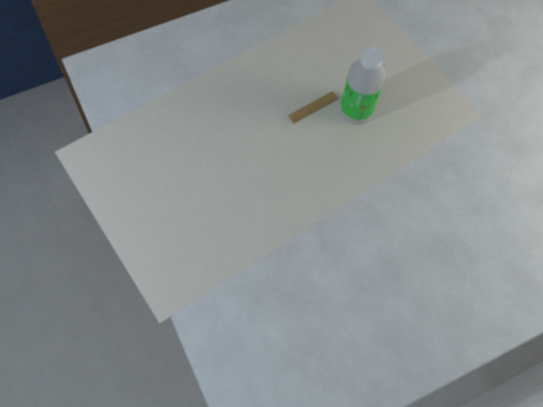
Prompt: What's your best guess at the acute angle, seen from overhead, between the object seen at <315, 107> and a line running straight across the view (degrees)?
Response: ~33 deg

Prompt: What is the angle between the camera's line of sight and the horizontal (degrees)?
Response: ~67 deg

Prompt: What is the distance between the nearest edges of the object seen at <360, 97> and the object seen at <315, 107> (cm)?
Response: ~0.8cm

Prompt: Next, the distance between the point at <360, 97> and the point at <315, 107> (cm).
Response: ~9.6cm

